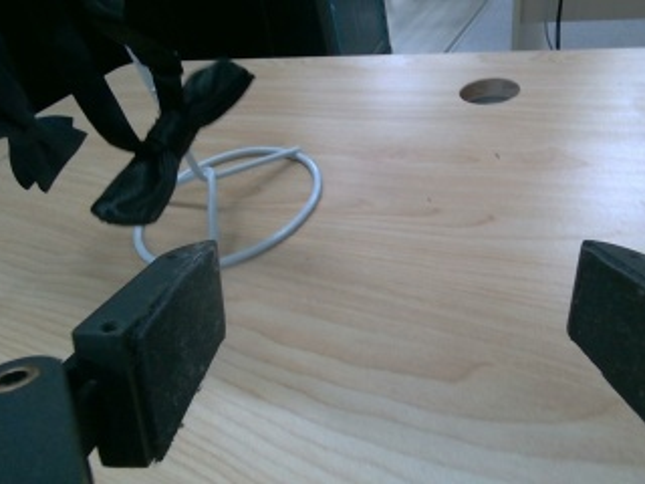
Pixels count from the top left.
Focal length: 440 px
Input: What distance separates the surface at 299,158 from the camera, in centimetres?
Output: 33.9 centimetres.
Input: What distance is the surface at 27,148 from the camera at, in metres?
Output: 0.258 metres.
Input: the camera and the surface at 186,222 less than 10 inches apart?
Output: No.
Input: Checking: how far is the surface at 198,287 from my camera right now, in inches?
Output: 3.5 inches.
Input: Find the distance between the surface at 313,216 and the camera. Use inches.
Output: 11.3 inches.
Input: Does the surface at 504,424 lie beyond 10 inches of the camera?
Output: No.
